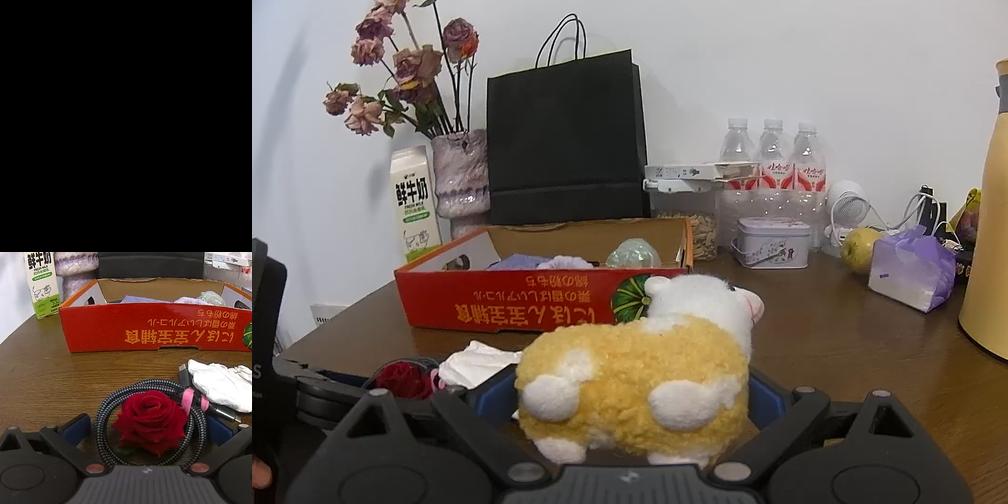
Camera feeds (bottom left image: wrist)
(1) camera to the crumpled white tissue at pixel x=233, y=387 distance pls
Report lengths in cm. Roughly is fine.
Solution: 15 centimetres
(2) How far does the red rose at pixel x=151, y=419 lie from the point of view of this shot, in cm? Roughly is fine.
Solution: 12 centimetres
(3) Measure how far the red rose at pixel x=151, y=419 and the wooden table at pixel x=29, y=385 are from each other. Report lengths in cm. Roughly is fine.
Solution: 17 centimetres
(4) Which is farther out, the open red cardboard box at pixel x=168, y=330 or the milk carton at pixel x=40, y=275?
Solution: The milk carton
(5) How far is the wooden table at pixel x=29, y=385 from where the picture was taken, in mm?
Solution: 193 millimetres
